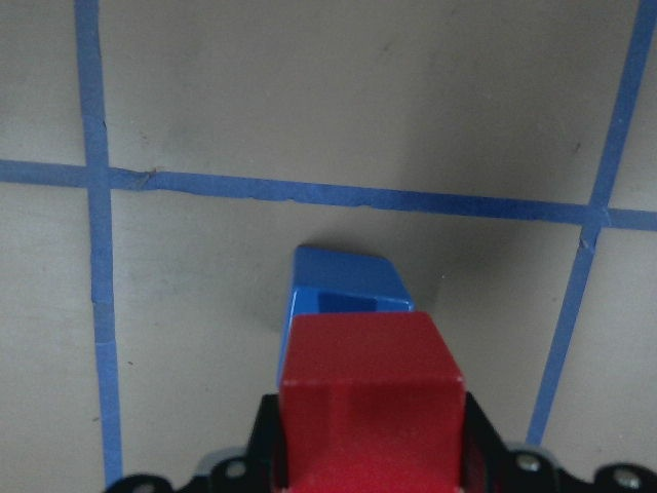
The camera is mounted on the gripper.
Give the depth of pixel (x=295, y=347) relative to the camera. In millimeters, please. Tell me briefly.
Approximately 141 mm.
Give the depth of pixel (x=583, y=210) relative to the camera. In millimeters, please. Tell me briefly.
Approximately 235 mm.
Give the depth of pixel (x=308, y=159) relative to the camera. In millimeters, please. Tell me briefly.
Approximately 218 mm.
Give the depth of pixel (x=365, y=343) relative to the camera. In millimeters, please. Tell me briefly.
Approximately 141 mm.
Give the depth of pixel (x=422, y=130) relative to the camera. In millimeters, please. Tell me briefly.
Approximately 218 mm.
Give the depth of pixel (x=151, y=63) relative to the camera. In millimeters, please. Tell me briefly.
Approximately 201 mm.
